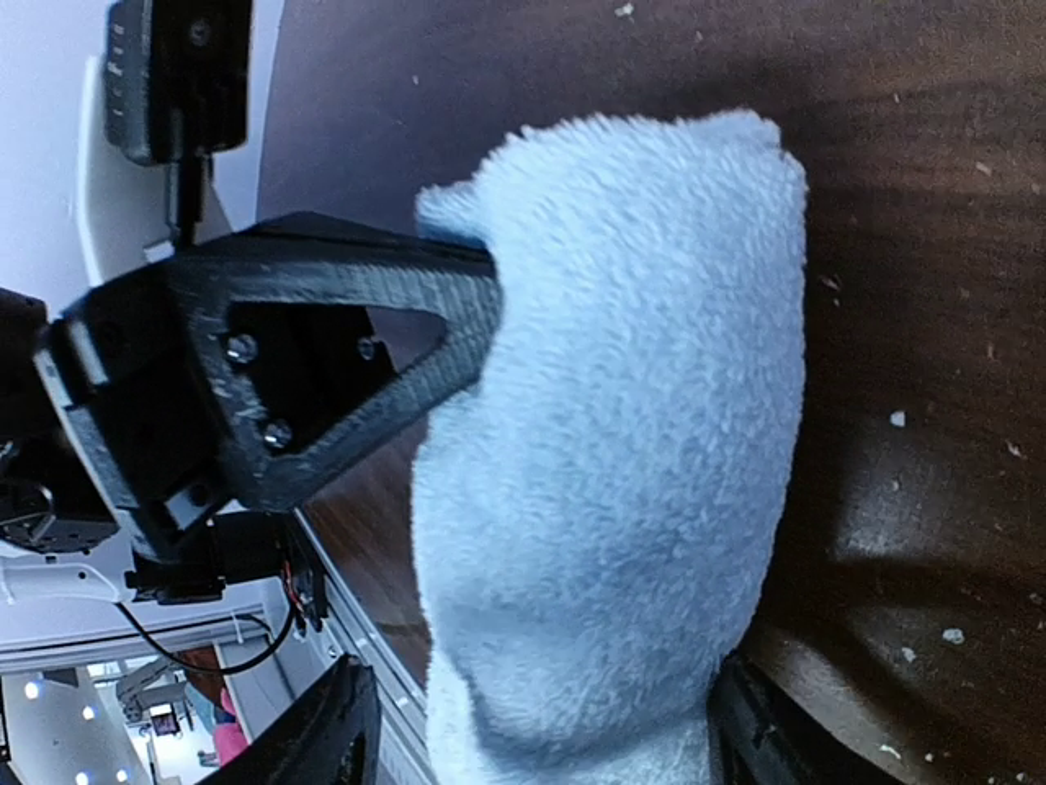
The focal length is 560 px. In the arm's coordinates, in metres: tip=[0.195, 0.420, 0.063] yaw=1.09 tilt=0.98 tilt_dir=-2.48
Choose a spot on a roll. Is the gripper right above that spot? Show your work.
Roll: at (639, 409)
Spot straight below the gripper: (540, 686)
Offset right in the image ≈ 0.019 m
Offset up in the image ≈ 0.052 m
Image right, in the arm's axes = (cos(yaw), sin(yaw)) = (cos(1.09), sin(1.09)) = (0.462, 0.887)
Image up, in the arm's axes = (-sin(yaw), cos(yaw)) = (-0.887, 0.462)
Move = offset right · image right + offset up · image up = 0.019 · (0.462, 0.887) + 0.052 · (-0.887, 0.462) = (-0.037, 0.041) m
Target = tip + move = (0.195, 0.420) + (-0.037, 0.041) = (0.158, 0.461) m
Length of the move = √((-0.037)² + 0.041²) = 0.055 m
Lined up (within 0.02 m)? 0.055 ≥ 0.02, so no
